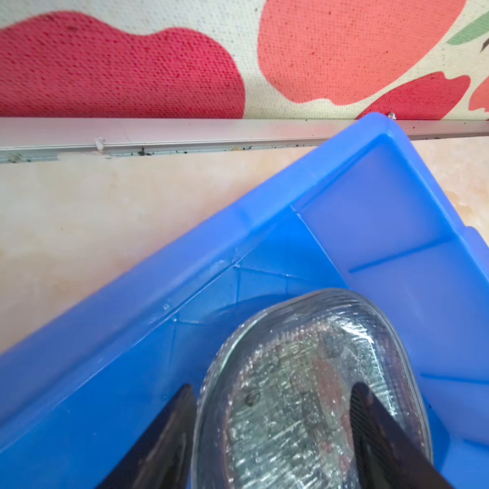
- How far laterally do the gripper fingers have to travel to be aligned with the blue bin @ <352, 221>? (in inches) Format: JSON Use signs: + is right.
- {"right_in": 2.1}
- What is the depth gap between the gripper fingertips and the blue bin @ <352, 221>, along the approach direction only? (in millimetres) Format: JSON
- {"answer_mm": 108}
